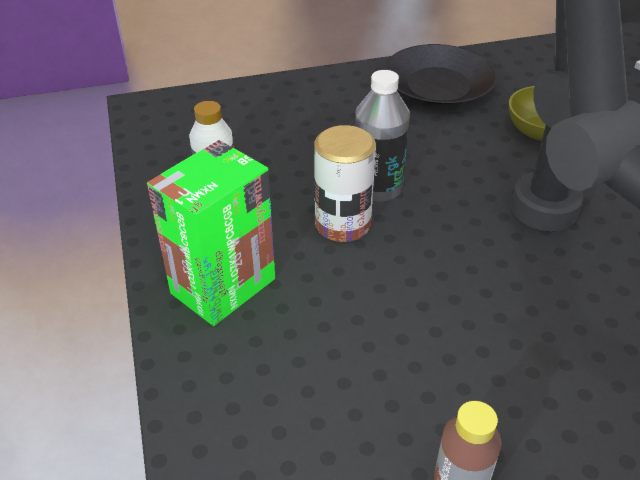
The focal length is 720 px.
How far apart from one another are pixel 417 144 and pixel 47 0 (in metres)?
1.603

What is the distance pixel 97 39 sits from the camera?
7.414ft

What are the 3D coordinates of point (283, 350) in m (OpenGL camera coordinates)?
(-0.036, -0.110, -0.725)

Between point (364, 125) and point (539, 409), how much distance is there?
35.9cm

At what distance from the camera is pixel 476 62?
1096 millimetres

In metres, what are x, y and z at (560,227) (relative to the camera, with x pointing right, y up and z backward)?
(0.279, 0.015, -0.842)

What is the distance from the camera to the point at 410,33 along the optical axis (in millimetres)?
2622

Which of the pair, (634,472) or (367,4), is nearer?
(634,472)

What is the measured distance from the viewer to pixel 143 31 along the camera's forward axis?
2636 mm

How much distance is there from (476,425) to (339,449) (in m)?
0.146

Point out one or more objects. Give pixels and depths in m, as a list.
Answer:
- box (214, 229): 0.671 m

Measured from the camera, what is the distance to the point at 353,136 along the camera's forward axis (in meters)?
0.780

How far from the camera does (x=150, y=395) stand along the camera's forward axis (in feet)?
2.251

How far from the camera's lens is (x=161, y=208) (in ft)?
2.237

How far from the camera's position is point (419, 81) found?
1.083m

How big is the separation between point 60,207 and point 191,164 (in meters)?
1.364

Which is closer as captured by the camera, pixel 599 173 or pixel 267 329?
pixel 599 173

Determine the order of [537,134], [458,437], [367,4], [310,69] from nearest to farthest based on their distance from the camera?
[458,437] → [537,134] → [310,69] → [367,4]
